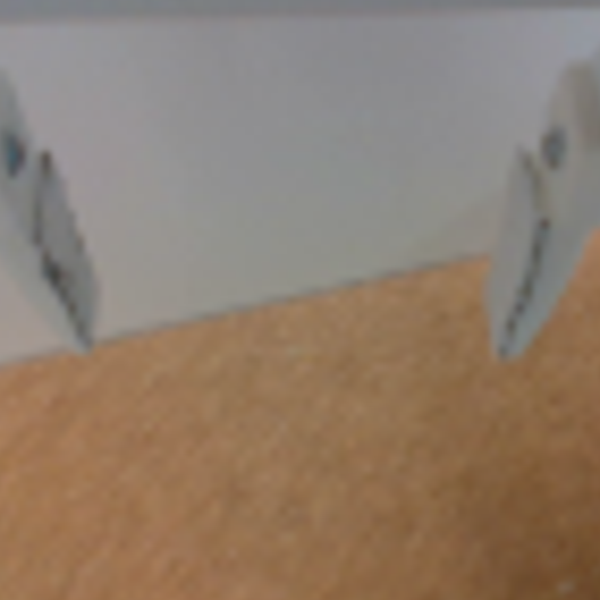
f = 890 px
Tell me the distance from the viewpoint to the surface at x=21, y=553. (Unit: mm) 472 mm
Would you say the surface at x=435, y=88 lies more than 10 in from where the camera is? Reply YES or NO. YES
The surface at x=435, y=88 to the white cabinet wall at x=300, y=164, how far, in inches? 3.1 in
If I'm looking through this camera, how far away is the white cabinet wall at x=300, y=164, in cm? 46.5 cm
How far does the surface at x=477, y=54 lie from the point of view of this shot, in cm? 44.0 cm
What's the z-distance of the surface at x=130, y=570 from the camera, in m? 0.465 m
